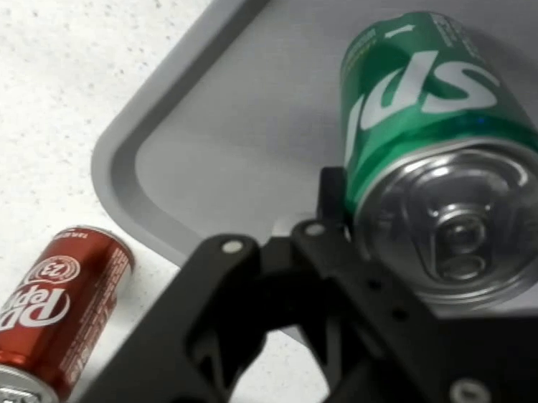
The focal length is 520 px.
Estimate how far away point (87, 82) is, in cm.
28.9
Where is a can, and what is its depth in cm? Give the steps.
Location: (27, 358)
Endpoints: (9, 296), (89, 354)
Size in the image = √((89 − 9)² + (354 − 296)²) = 99 px
Actual size ≈ 5.6 cm
Depth = focal length × actual size / size in the image = 520 × 5.6 / 99 = 29.4 cm
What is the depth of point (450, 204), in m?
0.136
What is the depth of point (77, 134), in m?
0.309
